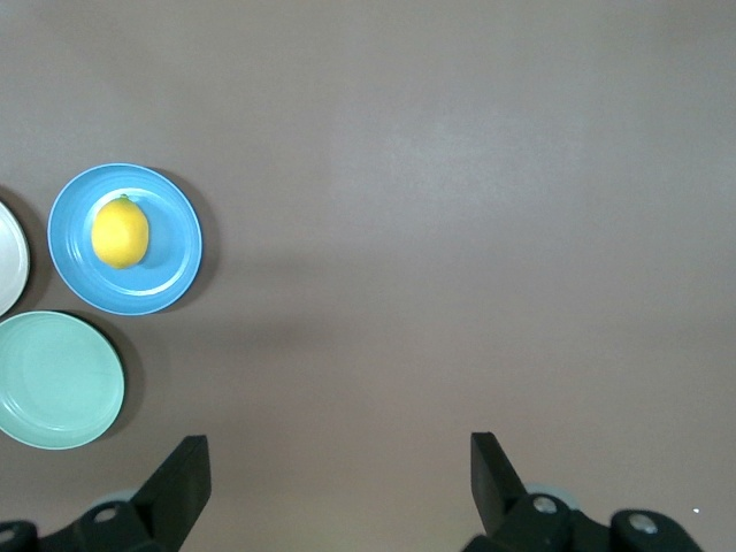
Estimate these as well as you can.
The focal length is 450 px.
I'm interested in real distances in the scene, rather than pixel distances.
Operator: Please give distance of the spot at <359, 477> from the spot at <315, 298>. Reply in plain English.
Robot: Straight line: 27.6 centimeters.
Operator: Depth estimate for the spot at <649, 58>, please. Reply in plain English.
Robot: Estimated at 56.8 centimeters.
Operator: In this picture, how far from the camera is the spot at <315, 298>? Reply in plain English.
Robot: Depth: 61.1 centimeters.
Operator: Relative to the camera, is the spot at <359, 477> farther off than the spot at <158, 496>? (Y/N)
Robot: Y
